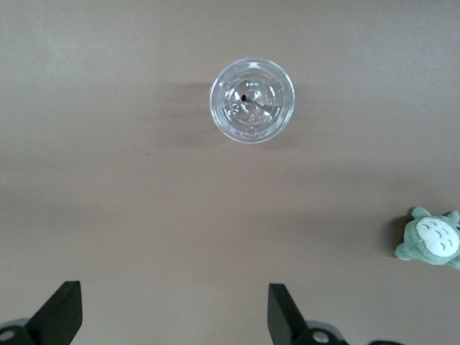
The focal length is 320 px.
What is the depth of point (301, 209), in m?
0.546
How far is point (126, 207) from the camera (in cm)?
56.1
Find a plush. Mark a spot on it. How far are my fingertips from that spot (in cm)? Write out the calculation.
Where the fingertips would meet: at (178, 291), depth ≈ 16.4 cm
Plush: at (431, 236), depth ≈ 48.6 cm
Ahead = object depth − fingertip depth = 48.6 − 16.4 = 32.2 cm
Right of the fingertips ≈ 37.0 cm
Down from the fingertips ≈ 3.4 cm
Distance = √(ahead² + right² + down²) = √(32.2² + 37.0² + 3.4²) = 49.2 cm
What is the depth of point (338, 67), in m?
0.490
